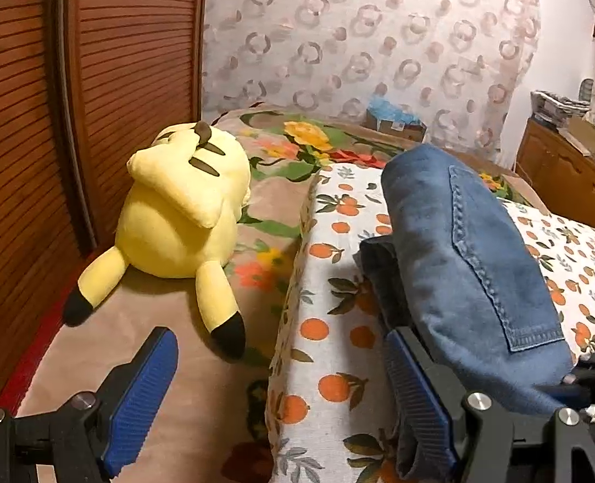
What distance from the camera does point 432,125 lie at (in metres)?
1.961

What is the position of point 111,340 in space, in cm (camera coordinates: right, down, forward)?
(-27.6, 14.7, 43.9)

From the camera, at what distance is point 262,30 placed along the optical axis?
68.82 inches

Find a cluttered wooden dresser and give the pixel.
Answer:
[587,177]

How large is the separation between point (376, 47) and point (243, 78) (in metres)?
0.834

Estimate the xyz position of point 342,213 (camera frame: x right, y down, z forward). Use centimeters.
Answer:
(4.7, -3.0, 36.0)

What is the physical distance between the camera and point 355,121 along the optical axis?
2.014 meters

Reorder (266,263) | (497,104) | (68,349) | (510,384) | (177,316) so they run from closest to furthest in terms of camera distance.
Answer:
(510,384) < (68,349) < (177,316) < (266,263) < (497,104)

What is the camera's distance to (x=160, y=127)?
89.6cm

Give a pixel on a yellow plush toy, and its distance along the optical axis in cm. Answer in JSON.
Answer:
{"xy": [180, 215], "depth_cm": 50.1}

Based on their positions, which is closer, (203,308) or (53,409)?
(53,409)

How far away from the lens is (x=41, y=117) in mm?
452

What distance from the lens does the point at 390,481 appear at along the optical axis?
150 millimetres

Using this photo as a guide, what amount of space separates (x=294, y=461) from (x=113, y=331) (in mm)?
406

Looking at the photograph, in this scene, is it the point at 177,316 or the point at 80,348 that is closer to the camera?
the point at 80,348

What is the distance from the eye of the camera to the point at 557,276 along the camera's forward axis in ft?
1.065

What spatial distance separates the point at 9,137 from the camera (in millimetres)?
384

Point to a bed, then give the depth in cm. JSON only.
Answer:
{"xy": [191, 408], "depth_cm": 39.1}

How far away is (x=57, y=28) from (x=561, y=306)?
2.729 feet

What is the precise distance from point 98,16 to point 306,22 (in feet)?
5.073
